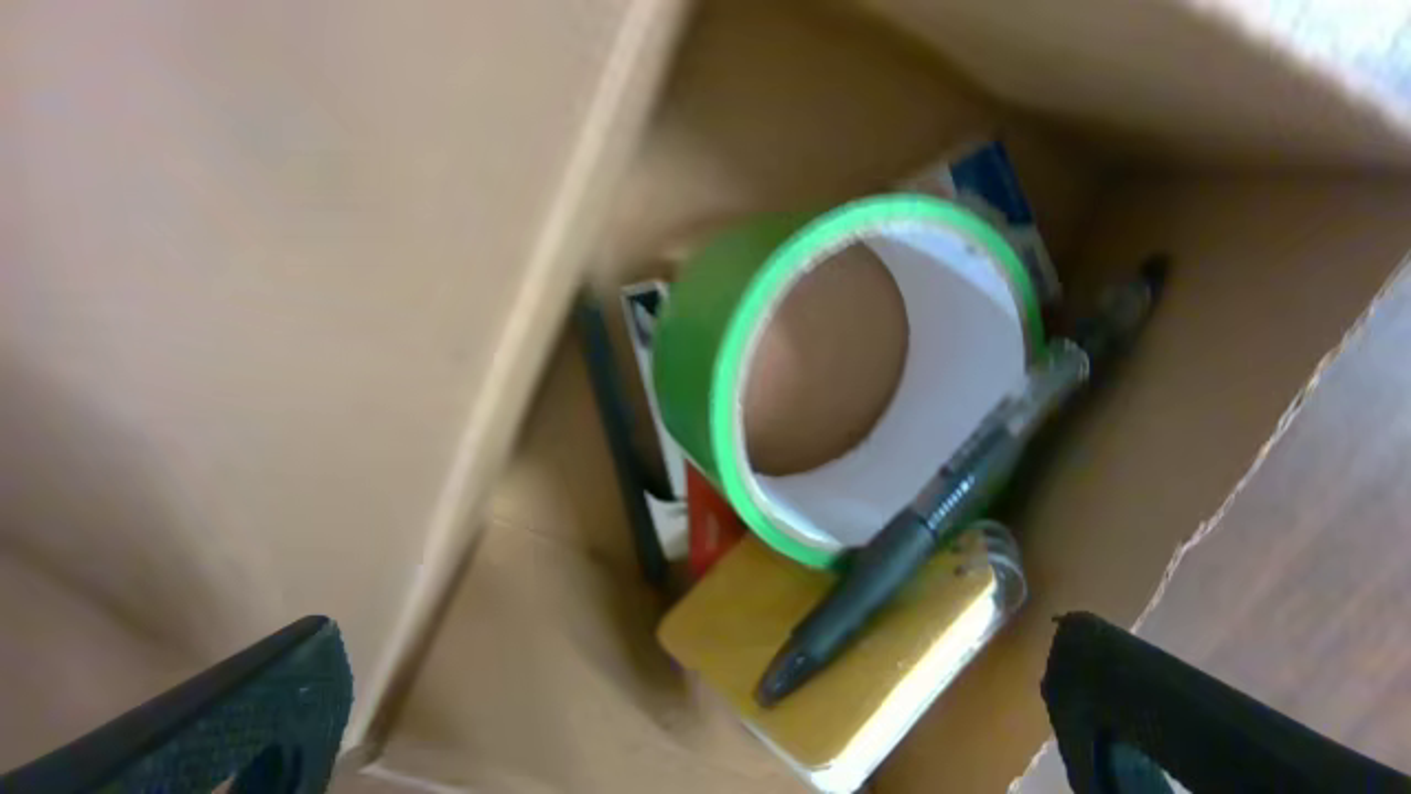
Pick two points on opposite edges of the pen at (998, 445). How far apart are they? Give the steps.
Physical size: about 14.3 cm
Opposite edges: (759, 702), (1166, 267)
Apparent size = sqrt((1166 - 759)^2 + (702 - 267)^2) = 596 px
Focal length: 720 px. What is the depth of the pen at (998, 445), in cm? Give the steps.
Distance = focal length * physical size / apparent size = 720 * 14.3 / 596 = 17.3 cm
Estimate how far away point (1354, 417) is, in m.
0.24
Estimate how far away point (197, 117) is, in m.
0.12
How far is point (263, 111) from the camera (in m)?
0.12
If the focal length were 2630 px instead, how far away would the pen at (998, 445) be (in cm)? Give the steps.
Distance = focal length * physical size / apparent size = 2630 * 14.3 / 596 = 63.1 cm
